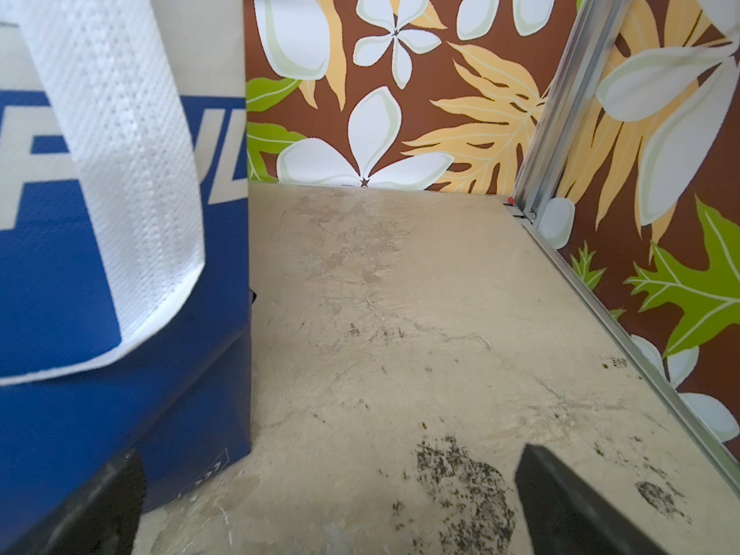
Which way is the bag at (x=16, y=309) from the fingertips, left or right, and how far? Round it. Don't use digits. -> left by eight centimetres
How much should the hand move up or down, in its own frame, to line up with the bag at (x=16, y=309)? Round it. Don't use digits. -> up by three centimetres
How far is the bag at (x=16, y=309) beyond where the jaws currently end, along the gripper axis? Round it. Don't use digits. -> two centimetres
